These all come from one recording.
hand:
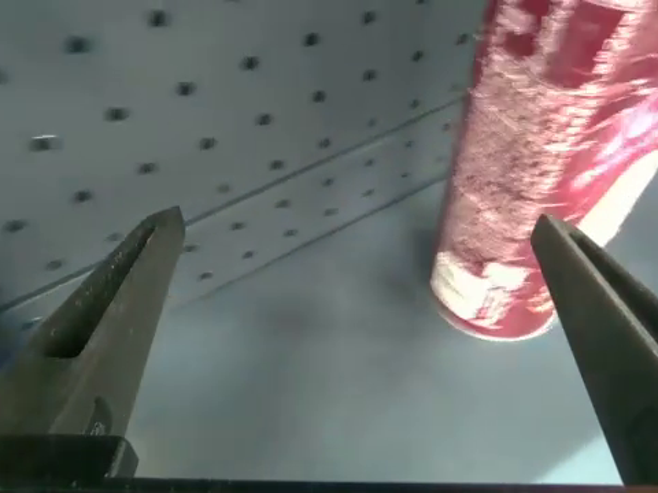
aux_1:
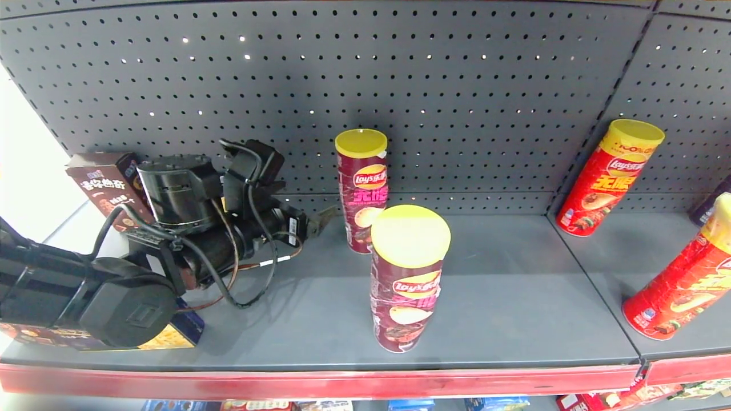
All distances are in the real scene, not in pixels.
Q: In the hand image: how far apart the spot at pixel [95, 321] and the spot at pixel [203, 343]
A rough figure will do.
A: 141 millimetres
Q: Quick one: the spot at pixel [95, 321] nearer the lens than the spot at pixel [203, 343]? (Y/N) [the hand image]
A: Y
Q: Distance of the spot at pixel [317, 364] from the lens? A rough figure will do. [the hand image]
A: 214 millimetres
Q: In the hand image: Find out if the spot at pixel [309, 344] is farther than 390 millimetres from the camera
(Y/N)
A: N
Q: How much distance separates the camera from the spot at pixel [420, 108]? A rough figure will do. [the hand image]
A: 223 millimetres
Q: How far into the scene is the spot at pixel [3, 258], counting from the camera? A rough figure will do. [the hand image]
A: 159 millimetres
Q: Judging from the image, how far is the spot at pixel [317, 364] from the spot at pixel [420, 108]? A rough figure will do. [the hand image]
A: 134 millimetres
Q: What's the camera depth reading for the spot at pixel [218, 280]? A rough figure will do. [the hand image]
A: 230 millimetres
